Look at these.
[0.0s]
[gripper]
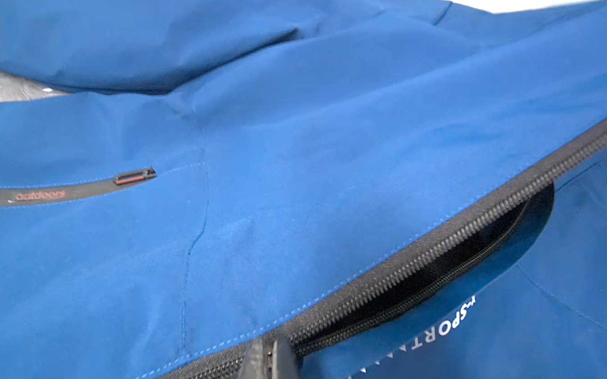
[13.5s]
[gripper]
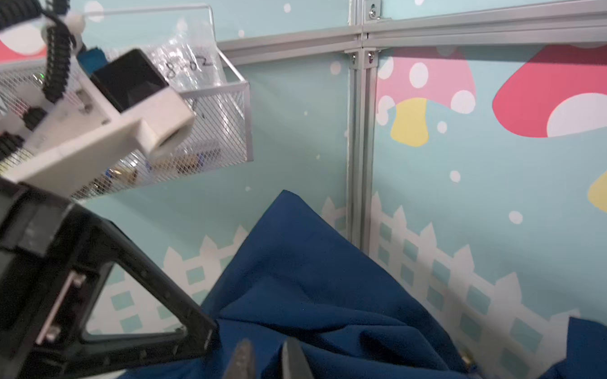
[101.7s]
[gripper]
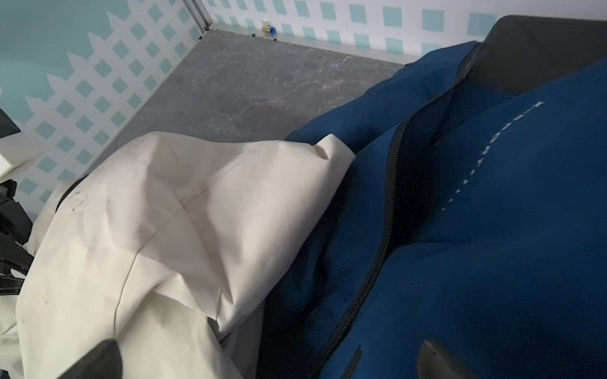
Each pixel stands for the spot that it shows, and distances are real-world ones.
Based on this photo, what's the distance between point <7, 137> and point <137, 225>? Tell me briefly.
Going straight from point <7, 137> to point <137, 225> covers 0.139 meters.

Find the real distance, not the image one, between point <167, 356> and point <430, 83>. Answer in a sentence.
A string stretched from point <167, 356> to point <430, 83> would measure 0.297 meters.

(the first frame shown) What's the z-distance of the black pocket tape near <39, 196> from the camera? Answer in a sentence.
From where the picture was taken, the black pocket tape near <39, 196> is about 0.158 meters away.

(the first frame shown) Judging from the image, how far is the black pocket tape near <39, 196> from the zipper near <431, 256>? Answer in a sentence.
Going straight from the black pocket tape near <39, 196> to the zipper near <431, 256> covers 0.202 meters.

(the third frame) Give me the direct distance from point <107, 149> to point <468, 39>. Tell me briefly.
Straight-line distance, point <107, 149> to point <468, 39>: 0.765 meters.

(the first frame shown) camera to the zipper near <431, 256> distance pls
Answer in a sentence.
The distance between the lens and the zipper near <431, 256> is 0.114 meters.

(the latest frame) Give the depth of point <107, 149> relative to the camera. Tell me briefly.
The camera is separated from point <107, 149> by 0.704 meters.

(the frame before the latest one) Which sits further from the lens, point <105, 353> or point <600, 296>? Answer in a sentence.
Measured from the camera, the farther of point <600, 296> and point <105, 353> is point <600, 296>.

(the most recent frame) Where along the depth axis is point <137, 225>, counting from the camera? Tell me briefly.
The range from the camera to point <137, 225> is 0.178 meters.

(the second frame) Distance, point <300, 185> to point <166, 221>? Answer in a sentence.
The actual distance between point <300, 185> and point <166, 221> is close to 0.234 meters.

